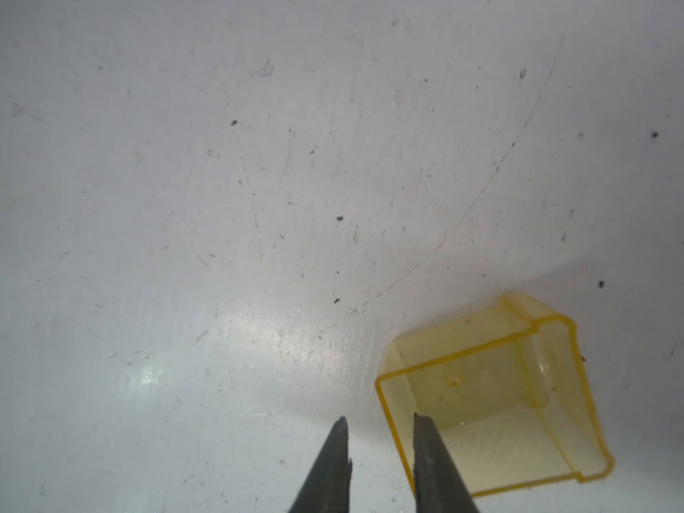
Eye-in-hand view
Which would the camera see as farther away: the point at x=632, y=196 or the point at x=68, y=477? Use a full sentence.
Between the point at x=632, y=196 and the point at x=68, y=477, the object deeper in the scene is the point at x=68, y=477.
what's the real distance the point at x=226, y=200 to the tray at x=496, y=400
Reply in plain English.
Straight-line distance, the point at x=226, y=200 to the tray at x=496, y=400: 13.0 cm.
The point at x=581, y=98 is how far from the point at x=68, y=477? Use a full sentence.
The real-world distance between the point at x=68, y=477 and the point at x=581, y=98 is approximately 27.1 cm.
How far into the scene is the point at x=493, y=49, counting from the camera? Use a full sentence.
The z-distance from the camera to the point at x=493, y=49 is 10.3 cm.
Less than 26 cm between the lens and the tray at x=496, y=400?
Yes.
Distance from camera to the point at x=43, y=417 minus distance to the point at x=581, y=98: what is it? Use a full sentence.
The point at x=43, y=417 is farther from the camera than the point at x=581, y=98 by 4.2 cm.
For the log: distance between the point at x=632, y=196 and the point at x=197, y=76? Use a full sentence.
A string stretched from the point at x=632, y=196 to the point at x=197, y=76 would measure 17.1 cm.
